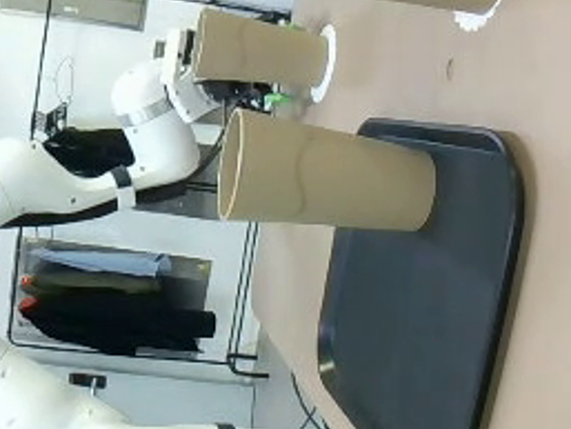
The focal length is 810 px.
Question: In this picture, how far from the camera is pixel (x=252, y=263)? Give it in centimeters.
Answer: Roughly 450.3 cm from the viewpoint.

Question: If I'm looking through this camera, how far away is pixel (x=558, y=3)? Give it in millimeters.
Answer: 473 mm or so.

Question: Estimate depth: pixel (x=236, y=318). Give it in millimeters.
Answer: Approximately 4503 mm.

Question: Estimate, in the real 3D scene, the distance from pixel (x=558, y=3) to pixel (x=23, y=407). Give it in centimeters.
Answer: ~82.4 cm

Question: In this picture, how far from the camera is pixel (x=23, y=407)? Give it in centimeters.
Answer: The depth is 99.2 cm.

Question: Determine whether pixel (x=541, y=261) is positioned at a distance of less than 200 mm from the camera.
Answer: No.

